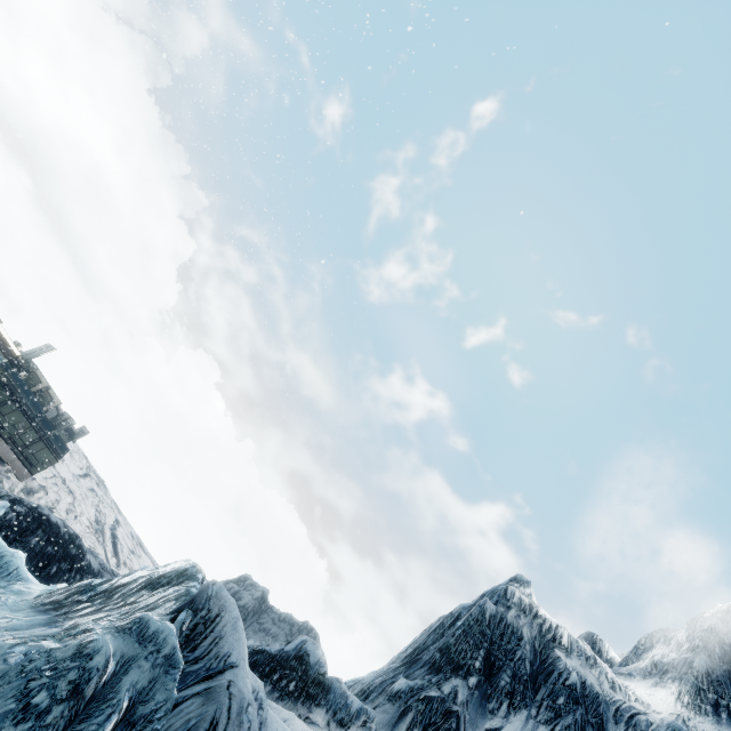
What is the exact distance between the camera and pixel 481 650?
58.7 ft

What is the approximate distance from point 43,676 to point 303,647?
14.4m

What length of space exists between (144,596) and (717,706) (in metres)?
28.1

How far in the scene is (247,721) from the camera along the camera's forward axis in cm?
426

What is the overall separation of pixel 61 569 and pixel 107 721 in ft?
73.9

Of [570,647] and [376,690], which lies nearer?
[376,690]

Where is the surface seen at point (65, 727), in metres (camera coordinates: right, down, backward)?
(-2.76, 3.33, -3.37)

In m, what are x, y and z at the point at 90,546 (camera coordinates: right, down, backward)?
(-27.34, 18.02, -36.38)

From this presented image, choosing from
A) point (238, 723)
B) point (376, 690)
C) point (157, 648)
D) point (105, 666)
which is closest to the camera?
point (105, 666)

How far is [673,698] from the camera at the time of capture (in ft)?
62.3

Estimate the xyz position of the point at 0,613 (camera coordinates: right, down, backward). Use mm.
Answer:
(-5051, 3438, -5059)

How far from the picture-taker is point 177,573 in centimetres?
638

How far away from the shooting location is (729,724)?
17484mm

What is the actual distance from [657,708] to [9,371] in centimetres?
4400

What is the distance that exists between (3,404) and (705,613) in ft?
172

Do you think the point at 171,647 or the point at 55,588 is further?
the point at 55,588

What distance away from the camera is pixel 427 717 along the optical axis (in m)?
14.6

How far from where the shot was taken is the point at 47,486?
34062mm

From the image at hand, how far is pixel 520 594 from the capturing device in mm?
22000

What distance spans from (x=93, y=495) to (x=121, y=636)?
55583 millimetres

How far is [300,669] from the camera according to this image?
47.1ft

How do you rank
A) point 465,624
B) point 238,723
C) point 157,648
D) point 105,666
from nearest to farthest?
point 105,666 < point 238,723 < point 157,648 < point 465,624

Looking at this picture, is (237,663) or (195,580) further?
(195,580)
